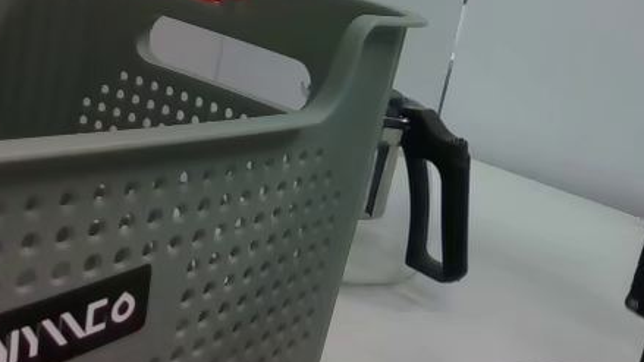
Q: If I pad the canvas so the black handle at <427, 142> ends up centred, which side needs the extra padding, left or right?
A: right
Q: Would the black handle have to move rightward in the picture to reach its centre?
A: no
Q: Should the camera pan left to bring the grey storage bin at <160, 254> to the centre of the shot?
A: yes
